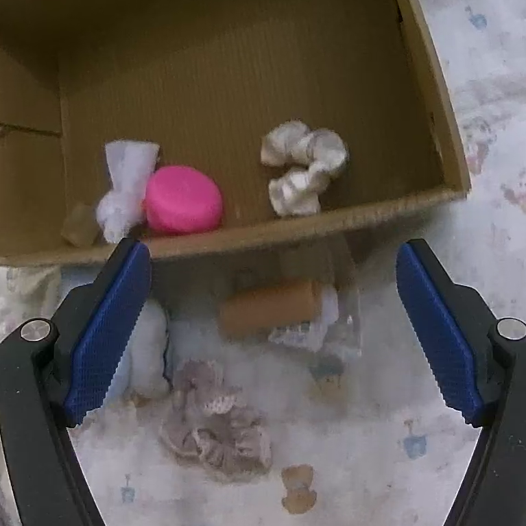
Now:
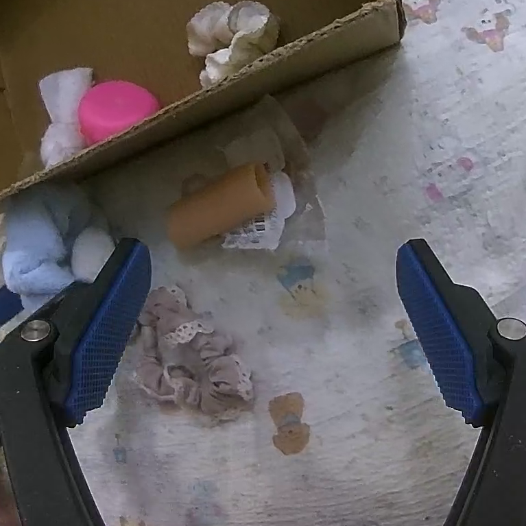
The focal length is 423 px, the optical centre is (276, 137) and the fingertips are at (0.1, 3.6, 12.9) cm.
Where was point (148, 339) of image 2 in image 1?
[178, 400]
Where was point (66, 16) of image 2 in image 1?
[139, 85]
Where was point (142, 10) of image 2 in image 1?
[218, 104]
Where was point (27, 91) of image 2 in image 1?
[86, 145]
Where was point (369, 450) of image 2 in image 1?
[367, 518]
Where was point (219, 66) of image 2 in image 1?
[295, 191]
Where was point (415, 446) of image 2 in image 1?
[405, 517]
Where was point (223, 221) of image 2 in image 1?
[272, 319]
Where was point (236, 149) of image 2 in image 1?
[291, 256]
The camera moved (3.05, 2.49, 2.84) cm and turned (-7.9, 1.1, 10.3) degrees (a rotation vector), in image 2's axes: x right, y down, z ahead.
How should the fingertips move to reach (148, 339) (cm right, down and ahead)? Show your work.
Match in image 1: (178, 400)
Lens distortion: too large to triangulate
Depth ~ 19.1 cm
Right of the camera ~ -6.5 cm
Down from the camera ~ 10.3 cm
From the fingertips = (right, down, depth) - fingertips = (-6.5, 10.3, 19.1) - (0.1, 3.6, 12.9) = (-6.6, 6.7, 6.2) cm
If I closed now, would that point be between the fingertips? no
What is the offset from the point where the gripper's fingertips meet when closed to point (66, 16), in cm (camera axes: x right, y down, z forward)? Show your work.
Match in image 1: (139, 85)
Lens distortion: too large to triangulate
Depth ~ 25.5 cm
Right of the camera ~ -14.3 cm
Down from the camera ~ -8.3 cm
From the fingertips = (right, down, depth) - fingertips = (-14.3, -8.3, 25.5) - (0.1, 3.6, 12.9) = (-14.4, -11.9, 12.6) cm
If I closed now, would that point be between the fingertips? no
